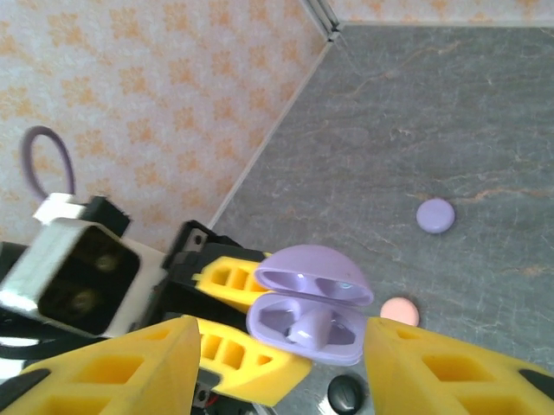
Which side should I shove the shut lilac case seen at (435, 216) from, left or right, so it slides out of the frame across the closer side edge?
left
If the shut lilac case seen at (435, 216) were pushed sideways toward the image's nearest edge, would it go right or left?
right
